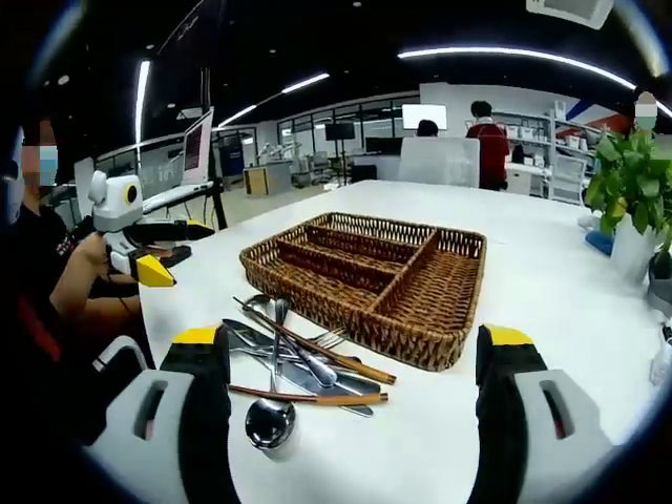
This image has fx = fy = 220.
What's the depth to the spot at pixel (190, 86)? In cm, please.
279.9 centimetres
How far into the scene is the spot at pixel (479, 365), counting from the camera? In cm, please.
7.4 centimetres
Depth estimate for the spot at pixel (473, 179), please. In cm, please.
98.5 centimetres
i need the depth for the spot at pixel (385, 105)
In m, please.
4.837 metres
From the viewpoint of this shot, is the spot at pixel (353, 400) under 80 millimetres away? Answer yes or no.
no
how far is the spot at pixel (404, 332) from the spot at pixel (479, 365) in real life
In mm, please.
110 millimetres
